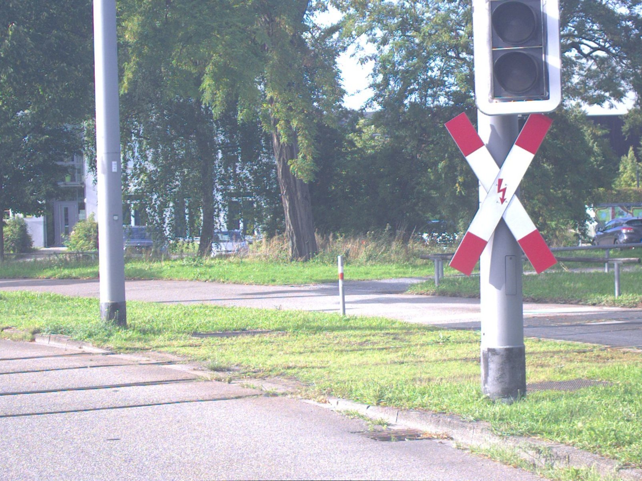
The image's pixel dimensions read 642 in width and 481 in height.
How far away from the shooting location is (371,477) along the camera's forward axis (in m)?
8.20

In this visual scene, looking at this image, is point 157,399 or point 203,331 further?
point 203,331

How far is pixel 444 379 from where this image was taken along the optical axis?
12.9 m

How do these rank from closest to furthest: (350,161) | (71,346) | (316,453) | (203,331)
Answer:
(316,453), (71,346), (203,331), (350,161)

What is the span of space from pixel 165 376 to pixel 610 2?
80.2 ft

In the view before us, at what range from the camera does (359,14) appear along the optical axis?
122 feet

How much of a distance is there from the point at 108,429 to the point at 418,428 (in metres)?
2.28

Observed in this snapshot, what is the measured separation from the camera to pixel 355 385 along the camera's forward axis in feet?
40.1

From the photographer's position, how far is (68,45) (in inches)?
891

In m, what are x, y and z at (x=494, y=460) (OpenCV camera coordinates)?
(1.09, 1.37, 8.66)

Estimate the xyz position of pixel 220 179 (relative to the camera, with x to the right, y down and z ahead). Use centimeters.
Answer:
(-291, -176, 3973)

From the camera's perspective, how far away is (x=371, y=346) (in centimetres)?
1673

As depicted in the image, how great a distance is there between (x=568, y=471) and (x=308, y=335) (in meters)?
10.1

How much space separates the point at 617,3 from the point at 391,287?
52.1ft

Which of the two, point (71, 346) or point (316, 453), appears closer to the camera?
point (316, 453)

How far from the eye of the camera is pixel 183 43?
86.1ft

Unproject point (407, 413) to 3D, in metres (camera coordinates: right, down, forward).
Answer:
(0.66, 1.31, 10.43)

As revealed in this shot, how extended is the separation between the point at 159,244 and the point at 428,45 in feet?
29.8

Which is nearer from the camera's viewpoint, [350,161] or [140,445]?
[140,445]

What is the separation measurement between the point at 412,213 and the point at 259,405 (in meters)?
30.6

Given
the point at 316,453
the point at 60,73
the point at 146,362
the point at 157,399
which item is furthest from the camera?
the point at 60,73

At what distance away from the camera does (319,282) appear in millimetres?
28413

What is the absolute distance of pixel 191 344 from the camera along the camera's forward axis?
16.8 metres
